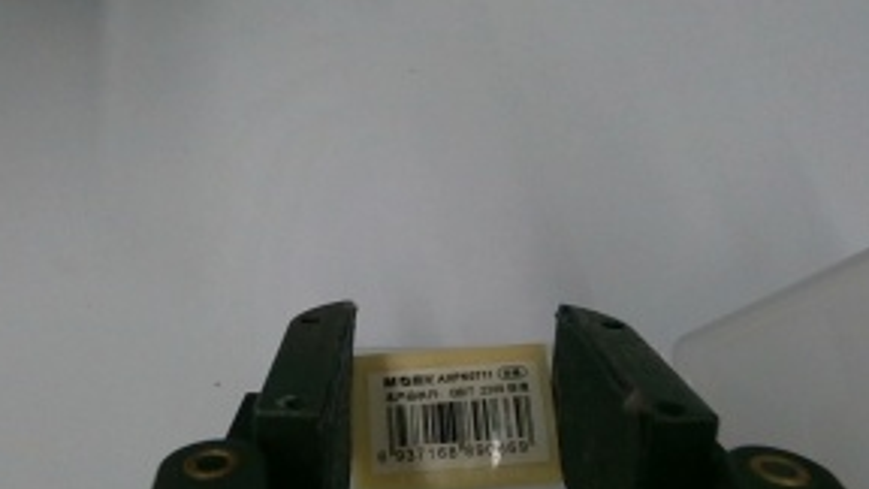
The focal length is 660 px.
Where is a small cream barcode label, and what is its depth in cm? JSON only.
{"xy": [454, 412], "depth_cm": 8.7}
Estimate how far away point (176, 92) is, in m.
0.193
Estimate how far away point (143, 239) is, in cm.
17.1
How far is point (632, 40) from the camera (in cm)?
19.2
